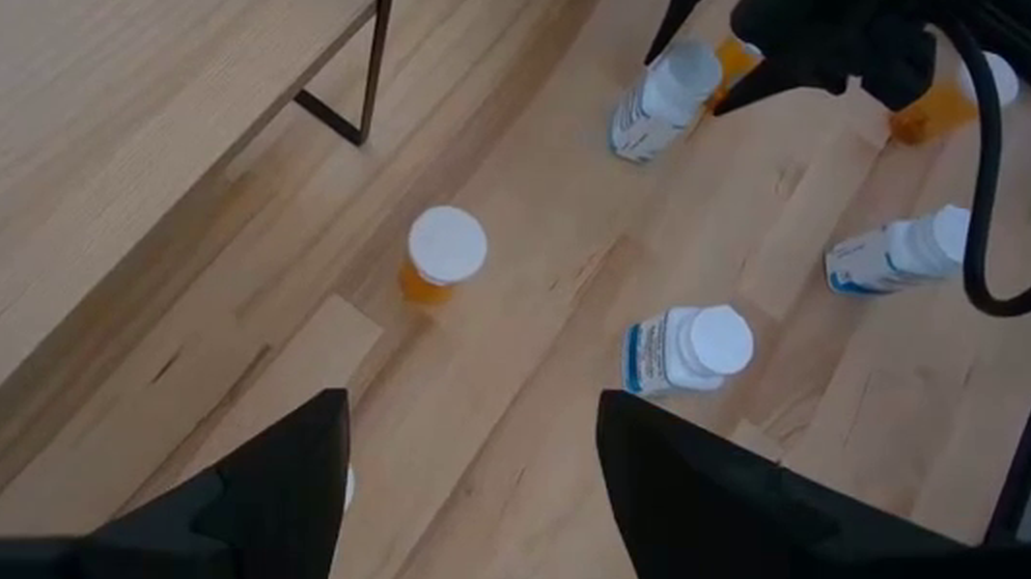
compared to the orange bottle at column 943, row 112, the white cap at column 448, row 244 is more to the left in this shot.
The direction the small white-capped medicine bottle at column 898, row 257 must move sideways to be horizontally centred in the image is left.
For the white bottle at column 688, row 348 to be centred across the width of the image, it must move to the left.
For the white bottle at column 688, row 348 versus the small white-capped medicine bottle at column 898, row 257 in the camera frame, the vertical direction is down.
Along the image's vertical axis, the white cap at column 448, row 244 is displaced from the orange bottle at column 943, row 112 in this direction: down.
